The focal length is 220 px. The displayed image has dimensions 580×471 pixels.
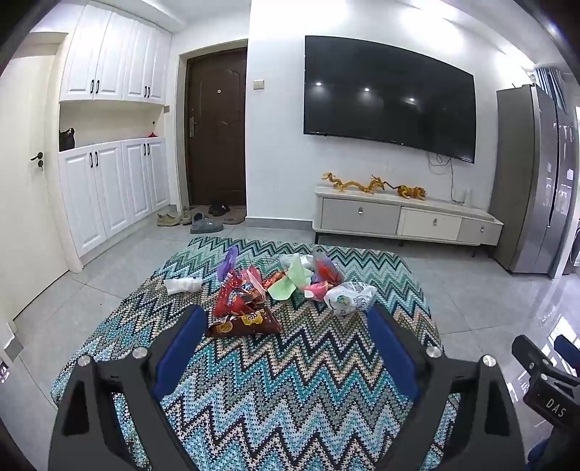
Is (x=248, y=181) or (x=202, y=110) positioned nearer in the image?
(x=248, y=181)

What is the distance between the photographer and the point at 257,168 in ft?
5.88

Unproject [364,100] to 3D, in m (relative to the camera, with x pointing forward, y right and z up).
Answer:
(1.363, 0.591, 1.091)

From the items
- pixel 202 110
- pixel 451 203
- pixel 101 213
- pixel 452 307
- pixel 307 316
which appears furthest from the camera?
pixel 202 110

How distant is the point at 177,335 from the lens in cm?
8.0

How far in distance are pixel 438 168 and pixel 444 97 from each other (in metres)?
0.66

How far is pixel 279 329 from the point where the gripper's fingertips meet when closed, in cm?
21.2

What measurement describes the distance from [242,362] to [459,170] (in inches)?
86.49

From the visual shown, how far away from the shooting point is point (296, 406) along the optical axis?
0.21m

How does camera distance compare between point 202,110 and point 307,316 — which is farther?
point 202,110

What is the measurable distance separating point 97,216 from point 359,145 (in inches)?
88.51

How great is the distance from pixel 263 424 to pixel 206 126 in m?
2.74

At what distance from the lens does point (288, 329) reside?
1.088 ft

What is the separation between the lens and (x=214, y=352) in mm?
284

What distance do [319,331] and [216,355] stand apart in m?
0.16

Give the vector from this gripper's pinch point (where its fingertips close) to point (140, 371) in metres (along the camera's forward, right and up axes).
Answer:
(-0.075, -0.051, -0.010)

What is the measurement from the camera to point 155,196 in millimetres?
2164

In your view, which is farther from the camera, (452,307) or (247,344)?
(452,307)

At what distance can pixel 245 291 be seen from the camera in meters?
0.33

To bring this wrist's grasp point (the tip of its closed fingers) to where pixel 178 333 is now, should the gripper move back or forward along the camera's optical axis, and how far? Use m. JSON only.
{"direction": "back", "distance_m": 0.049}

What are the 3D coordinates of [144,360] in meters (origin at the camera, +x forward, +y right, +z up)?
(0.062, -0.053, -0.043)

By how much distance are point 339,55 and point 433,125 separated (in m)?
0.93

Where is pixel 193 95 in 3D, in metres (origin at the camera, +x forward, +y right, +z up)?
(2.067, -1.133, 1.795)

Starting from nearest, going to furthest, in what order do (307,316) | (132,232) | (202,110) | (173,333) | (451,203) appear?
1. (173,333)
2. (307,316)
3. (451,203)
4. (132,232)
5. (202,110)

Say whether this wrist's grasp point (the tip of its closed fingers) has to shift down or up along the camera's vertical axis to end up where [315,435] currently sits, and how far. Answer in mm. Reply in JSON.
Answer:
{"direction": "down", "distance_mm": 176}

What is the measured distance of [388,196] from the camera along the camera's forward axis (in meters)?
1.55

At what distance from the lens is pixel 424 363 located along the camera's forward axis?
6.2 centimetres
